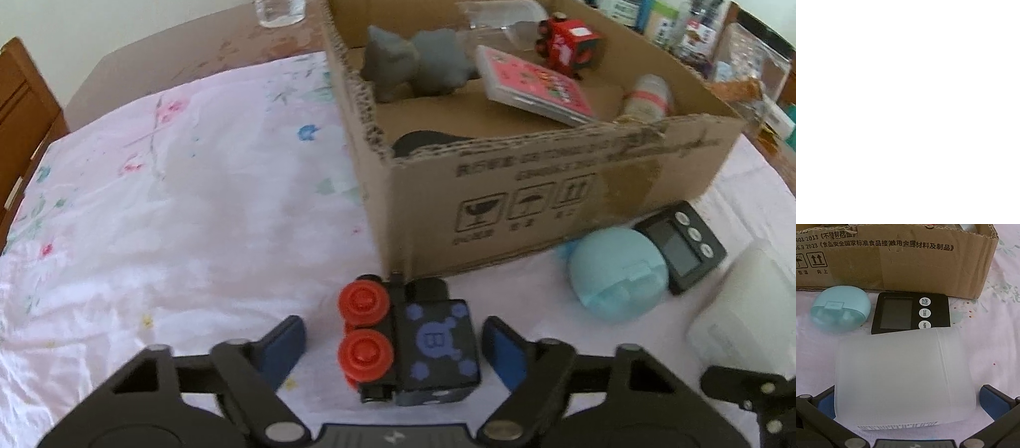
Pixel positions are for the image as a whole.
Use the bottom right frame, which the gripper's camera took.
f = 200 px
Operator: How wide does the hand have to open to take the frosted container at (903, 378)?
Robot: Approx. 5.9 cm.
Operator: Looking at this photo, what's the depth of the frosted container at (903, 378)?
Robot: Approx. 11.6 cm.
